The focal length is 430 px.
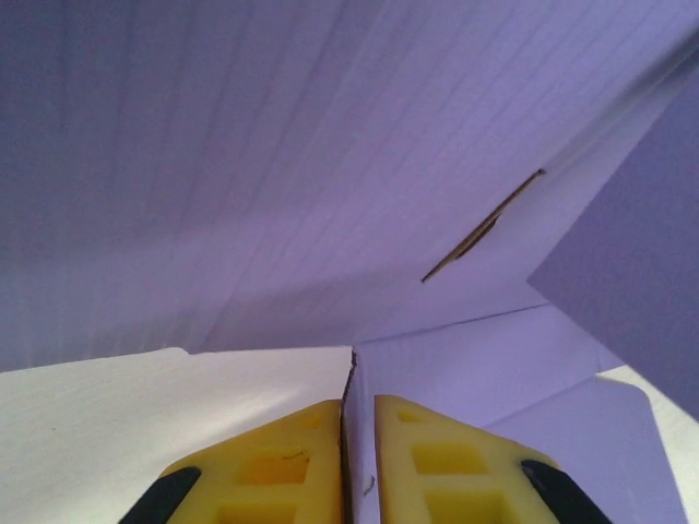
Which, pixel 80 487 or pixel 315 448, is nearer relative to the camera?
pixel 315 448

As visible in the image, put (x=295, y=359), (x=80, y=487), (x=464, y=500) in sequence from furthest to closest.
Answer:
(x=295, y=359) → (x=80, y=487) → (x=464, y=500)

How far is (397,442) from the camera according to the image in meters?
0.070

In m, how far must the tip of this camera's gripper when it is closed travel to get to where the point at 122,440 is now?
0.089

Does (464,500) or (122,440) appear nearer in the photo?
(464,500)

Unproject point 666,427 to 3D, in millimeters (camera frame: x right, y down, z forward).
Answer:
(167, 86, 221)

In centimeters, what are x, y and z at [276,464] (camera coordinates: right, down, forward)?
(-1.2, 3.4, 7.2)

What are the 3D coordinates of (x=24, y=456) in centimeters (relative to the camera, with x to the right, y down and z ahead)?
(-9.6, 5.8, 12.7)

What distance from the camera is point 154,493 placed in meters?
0.059

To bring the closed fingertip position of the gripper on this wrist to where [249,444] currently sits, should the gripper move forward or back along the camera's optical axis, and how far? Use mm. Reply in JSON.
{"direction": "back", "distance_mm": 22}

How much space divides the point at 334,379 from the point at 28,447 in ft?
0.327

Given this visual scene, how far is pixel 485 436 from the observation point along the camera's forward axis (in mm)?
72

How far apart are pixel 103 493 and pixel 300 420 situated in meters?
0.094

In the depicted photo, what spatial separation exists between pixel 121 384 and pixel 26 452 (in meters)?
0.030

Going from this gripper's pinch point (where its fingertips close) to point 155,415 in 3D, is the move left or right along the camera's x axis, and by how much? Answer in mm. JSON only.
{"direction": "left", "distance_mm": 66}

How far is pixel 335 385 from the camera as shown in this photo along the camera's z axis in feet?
0.544

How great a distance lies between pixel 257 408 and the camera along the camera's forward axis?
154 millimetres

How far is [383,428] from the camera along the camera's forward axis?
7.5 centimetres

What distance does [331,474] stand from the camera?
64 millimetres

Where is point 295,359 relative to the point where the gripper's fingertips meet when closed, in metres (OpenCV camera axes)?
(-0.021, 0.003, 0.070)

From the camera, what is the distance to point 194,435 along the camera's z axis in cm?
14.5

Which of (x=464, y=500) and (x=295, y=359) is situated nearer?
(x=464, y=500)

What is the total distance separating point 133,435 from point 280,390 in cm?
5.0

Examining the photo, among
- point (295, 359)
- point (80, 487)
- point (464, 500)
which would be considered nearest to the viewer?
point (464, 500)

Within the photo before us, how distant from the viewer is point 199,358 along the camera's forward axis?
0.496 feet

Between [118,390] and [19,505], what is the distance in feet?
0.128
